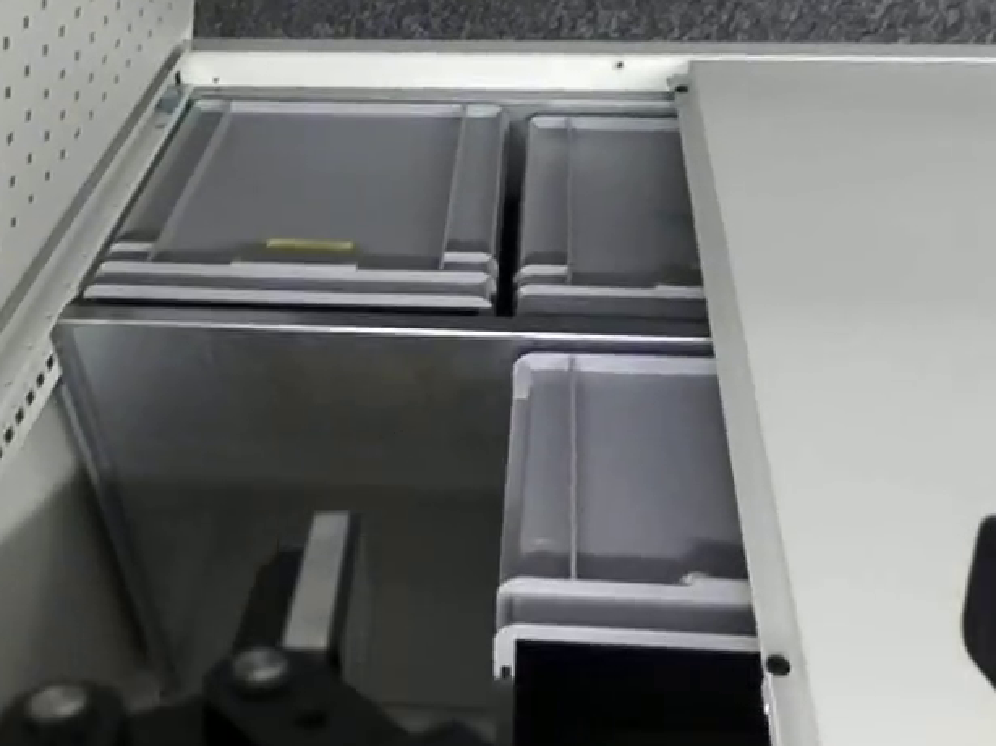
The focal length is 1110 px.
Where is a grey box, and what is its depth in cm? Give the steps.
Position in the image: (319, 203)
Endpoints: (138, 197), (499, 207)
Apparent span = sqrt((499 - 138)**2 + (207 - 197)**2) = 361 px
Actual span ~ 39.0 cm
Distance from the camera = focal length * actual span / apparent span = 1110 * 39.0 / 361 = 119.9 cm
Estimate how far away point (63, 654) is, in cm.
113.8
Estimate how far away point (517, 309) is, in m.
1.047
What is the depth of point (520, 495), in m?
0.866
